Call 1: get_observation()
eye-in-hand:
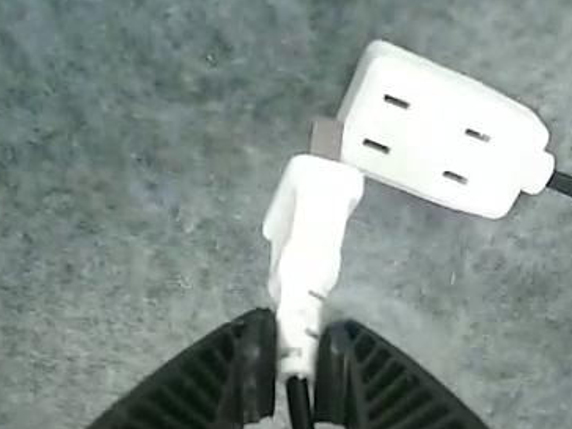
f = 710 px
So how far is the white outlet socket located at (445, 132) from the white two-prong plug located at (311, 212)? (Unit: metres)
0.048 m.

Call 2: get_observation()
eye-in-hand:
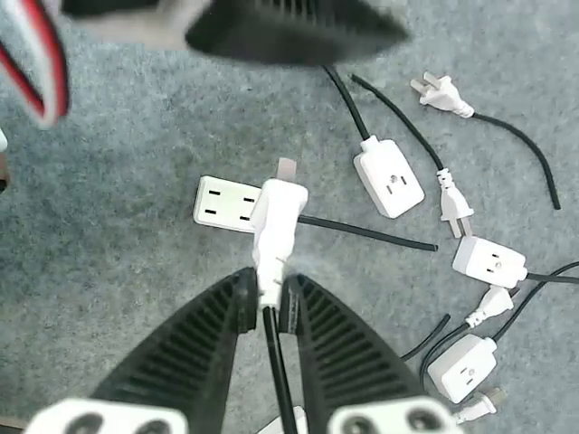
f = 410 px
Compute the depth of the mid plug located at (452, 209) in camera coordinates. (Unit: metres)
0.300 m.

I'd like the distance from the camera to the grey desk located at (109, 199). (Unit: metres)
0.255 m.

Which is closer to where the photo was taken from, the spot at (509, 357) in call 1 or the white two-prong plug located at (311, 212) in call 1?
The white two-prong plug located at (311, 212) in call 1.

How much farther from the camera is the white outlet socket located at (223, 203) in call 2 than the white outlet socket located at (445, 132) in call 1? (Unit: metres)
0.084 m.

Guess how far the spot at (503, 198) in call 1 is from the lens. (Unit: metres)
0.177 m.

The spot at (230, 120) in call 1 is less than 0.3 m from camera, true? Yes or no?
Yes.

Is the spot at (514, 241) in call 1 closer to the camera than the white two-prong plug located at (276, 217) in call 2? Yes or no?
No.

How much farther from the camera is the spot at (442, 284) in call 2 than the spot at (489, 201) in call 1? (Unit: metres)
0.146 m.

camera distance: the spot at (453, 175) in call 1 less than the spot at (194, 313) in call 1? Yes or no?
Yes.

